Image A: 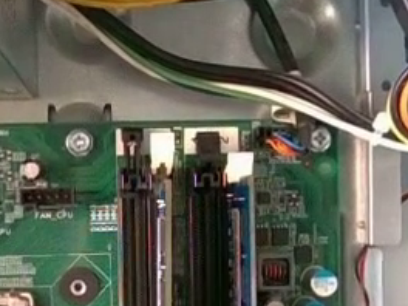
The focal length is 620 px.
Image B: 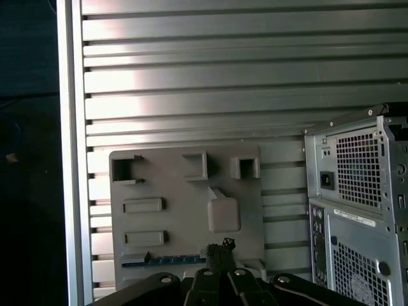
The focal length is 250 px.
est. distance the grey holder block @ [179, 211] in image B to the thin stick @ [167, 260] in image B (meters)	0.069
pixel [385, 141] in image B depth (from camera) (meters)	0.210
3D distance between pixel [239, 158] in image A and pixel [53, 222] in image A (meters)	0.058
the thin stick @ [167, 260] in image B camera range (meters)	0.350
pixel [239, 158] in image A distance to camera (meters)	0.169
